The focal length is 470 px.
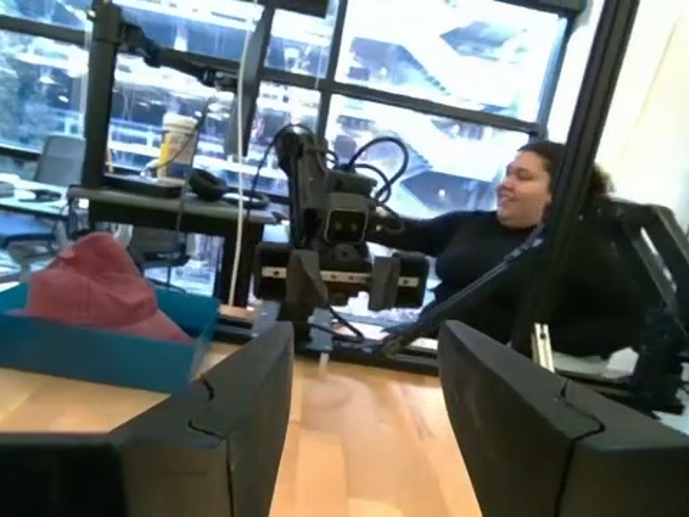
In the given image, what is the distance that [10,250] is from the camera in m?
2.561

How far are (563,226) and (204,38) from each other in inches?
123.01

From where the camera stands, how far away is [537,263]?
0.697 m

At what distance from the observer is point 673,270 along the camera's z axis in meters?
0.749

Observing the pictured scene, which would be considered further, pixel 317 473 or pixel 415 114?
pixel 415 114

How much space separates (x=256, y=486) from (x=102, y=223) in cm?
107.7

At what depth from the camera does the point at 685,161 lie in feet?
9.693

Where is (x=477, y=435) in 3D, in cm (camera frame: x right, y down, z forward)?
(2.4, 3.2, 8.4)

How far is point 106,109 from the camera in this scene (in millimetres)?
1014

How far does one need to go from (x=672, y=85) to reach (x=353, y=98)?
1.961 metres

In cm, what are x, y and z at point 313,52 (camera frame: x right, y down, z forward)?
(-22.5, -147.5, 332.6)

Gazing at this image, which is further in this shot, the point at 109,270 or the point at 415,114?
the point at 415,114

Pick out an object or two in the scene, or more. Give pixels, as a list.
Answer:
- person [468,244]

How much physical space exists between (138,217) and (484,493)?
1049mm

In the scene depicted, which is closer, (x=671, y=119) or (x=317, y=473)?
(x=317, y=473)

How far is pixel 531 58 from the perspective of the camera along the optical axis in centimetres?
331.6

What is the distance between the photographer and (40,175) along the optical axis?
113.37 inches

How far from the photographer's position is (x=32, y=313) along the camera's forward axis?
0.490 metres
